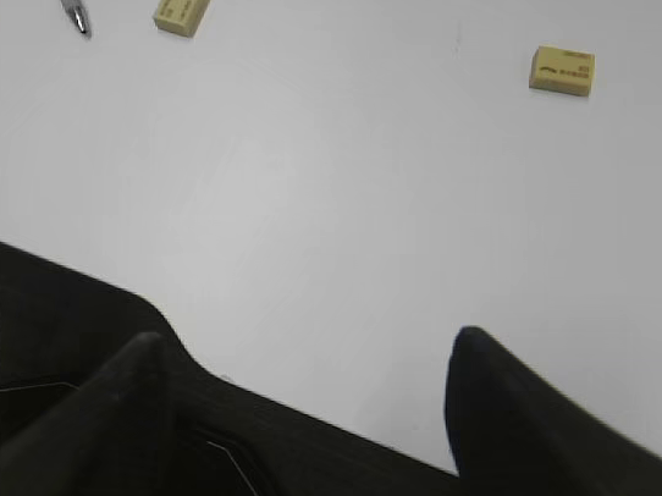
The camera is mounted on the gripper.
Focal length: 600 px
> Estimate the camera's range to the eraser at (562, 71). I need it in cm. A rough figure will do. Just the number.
34
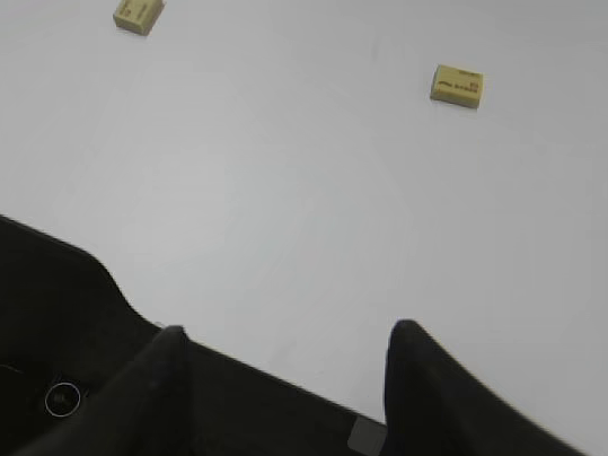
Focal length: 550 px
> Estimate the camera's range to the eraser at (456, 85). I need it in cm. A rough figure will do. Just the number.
37
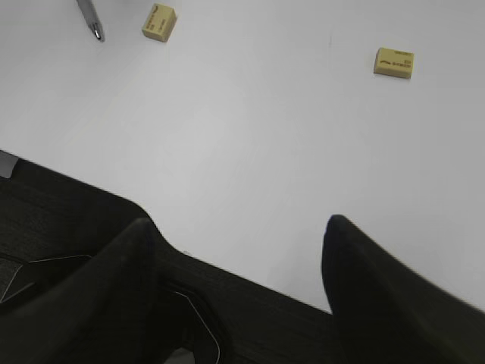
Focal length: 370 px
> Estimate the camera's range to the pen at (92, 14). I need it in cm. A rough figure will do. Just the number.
37
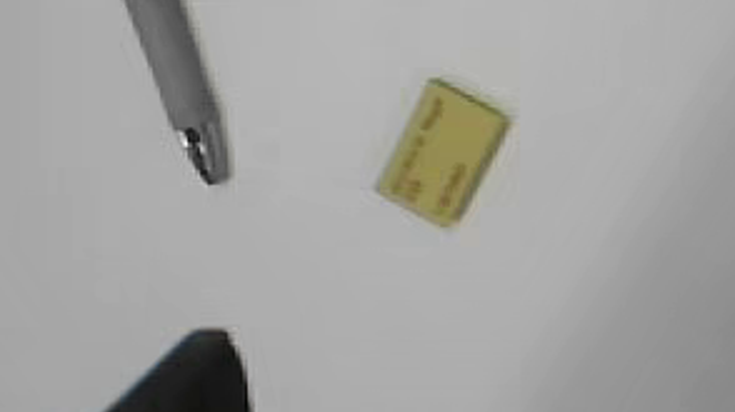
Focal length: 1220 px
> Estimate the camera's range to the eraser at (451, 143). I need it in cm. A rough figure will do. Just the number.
30
